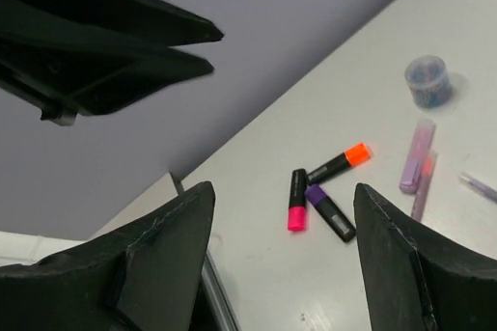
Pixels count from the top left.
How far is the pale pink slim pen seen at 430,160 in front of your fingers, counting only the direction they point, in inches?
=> Approx. 9 in
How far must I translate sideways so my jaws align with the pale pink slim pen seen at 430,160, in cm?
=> Right by 19 cm
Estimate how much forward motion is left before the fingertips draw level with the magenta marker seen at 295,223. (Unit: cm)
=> Approx. 18 cm
